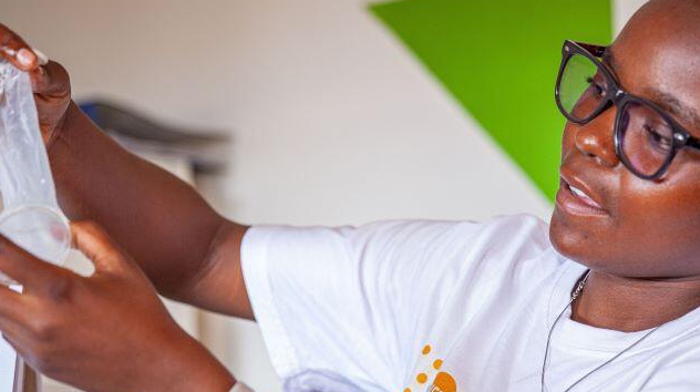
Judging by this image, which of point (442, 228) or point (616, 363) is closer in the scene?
point (616, 363)

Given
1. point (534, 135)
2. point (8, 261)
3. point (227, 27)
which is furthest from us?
point (227, 27)

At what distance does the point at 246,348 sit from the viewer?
94.6 inches

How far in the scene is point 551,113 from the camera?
2075 millimetres

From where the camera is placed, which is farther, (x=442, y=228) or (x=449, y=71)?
(x=449, y=71)

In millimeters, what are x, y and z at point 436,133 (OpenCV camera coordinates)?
(191, -137, 2227)

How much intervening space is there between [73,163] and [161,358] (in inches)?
16.8

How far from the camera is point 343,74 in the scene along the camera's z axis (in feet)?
7.74

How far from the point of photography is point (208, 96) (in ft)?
8.35

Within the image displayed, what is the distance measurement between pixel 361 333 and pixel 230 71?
57.1 inches

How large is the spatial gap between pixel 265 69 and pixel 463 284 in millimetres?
1440

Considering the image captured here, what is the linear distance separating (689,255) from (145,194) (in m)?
0.59

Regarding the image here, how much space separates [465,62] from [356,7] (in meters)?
0.32

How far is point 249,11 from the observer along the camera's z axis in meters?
2.51

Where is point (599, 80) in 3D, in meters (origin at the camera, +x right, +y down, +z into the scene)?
(0.25, -0.11, 1.00)

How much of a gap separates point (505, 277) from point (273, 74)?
1.42m

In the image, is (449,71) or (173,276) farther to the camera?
(449,71)

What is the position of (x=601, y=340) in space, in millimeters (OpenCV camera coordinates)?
(258, 148, 1028)

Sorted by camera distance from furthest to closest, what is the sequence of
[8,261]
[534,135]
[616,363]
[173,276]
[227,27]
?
1. [227,27]
2. [534,135]
3. [173,276]
4. [616,363]
5. [8,261]

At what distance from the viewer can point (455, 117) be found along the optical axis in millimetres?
2205

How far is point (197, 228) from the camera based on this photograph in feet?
3.93

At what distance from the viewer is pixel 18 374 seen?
1.02 meters

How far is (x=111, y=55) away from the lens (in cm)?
271
